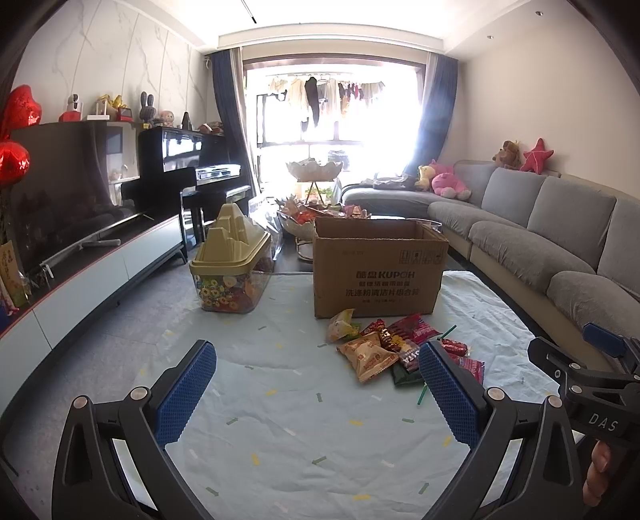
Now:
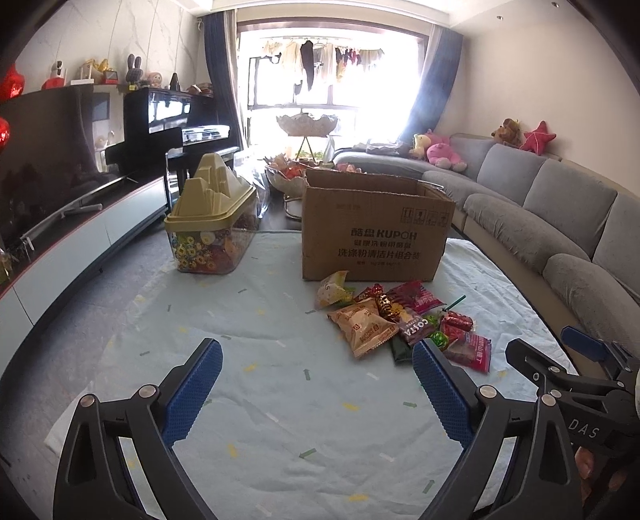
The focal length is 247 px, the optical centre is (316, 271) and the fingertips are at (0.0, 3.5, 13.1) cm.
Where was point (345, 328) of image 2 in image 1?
[351, 358]
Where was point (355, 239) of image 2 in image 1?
[360, 280]
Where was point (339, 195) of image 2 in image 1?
[344, 243]
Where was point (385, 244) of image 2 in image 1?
[386, 283]
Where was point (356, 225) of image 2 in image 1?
[360, 268]
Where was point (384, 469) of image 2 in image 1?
[385, 473]
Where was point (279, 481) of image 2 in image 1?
[294, 483]
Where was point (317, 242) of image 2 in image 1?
[326, 285]
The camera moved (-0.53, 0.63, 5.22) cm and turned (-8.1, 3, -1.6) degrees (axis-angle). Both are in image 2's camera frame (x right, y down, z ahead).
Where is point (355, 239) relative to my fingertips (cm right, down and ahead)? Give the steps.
In image 1: (360, 280)
Lens distortion: small
With the camera's turn undone = (360, 280) rotated by (8.1, -3, 1.6) degrees = (347, 246)
Disparity in x = 347 - 355 = -8 px, too small to triangulate
Depth by eye ≈ 34.5 cm
Right of the camera ≈ 5.5 cm
Down from the camera ≈ -4.7 cm
Offset = (right, down, depth) - fingertips = (5.5, -4.7, 34.5) - (0.0, 3.5, 13.1) = (5.5, -8.2, 21.4) cm
If I closed now, would that point be between the fingertips? no
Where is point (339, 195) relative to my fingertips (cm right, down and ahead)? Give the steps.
In image 1: (344, 243)
Lens distortion: too large to triangulate
Depth by eye ≈ 30.8 cm
Right of the camera ≈ 2.9 cm
Down from the camera ≈ -9.9 cm
Offset = (right, down, depth) - fingertips = (2.9, -9.9, 30.8) - (0.0, 3.5, 13.1) = (2.9, -13.4, 17.7) cm
If I closed now, would that point be between the fingertips? no
